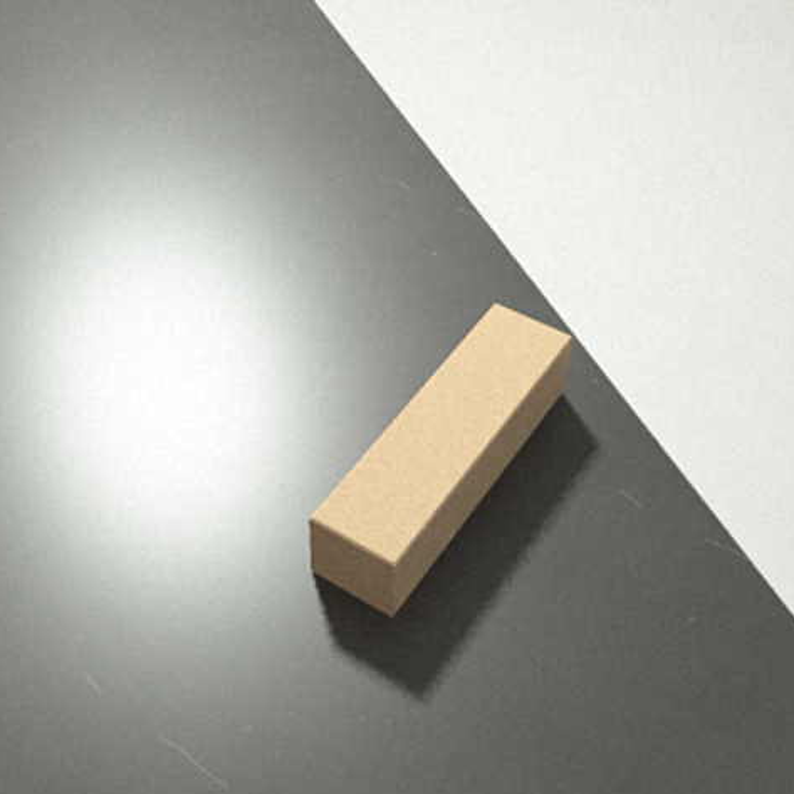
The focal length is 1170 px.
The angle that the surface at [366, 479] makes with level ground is 0 degrees.
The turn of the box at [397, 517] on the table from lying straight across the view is 58 degrees.
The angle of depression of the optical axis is 48 degrees.
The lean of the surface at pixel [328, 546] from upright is 0 degrees.
